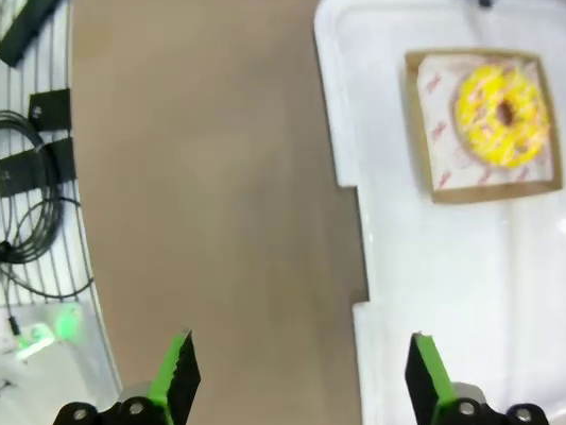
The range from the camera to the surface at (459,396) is 9.0 centimetres.
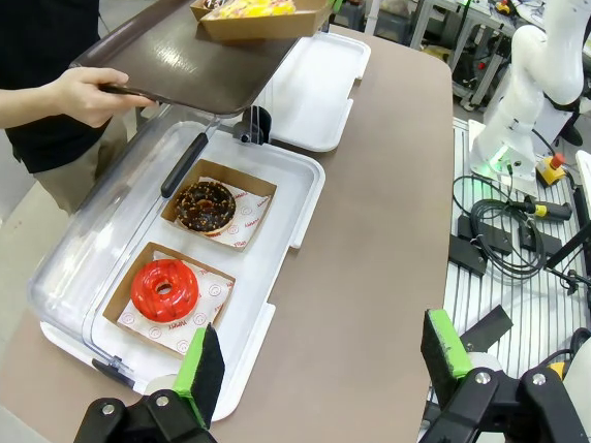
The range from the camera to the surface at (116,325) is 45.8 centimetres.
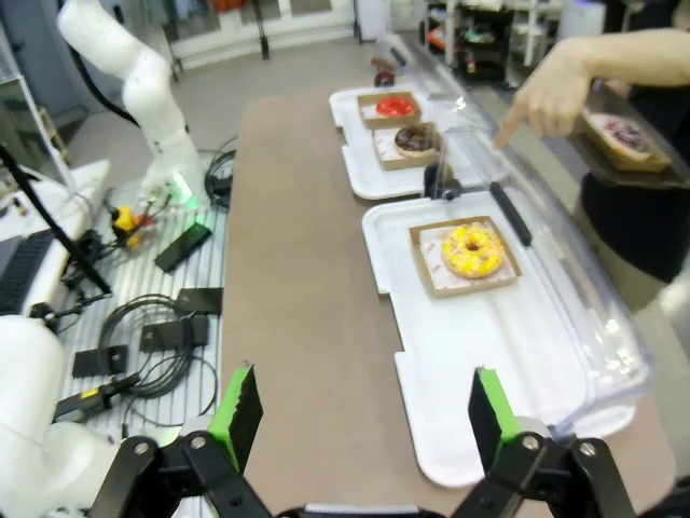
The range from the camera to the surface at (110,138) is 295.9 centimetres.
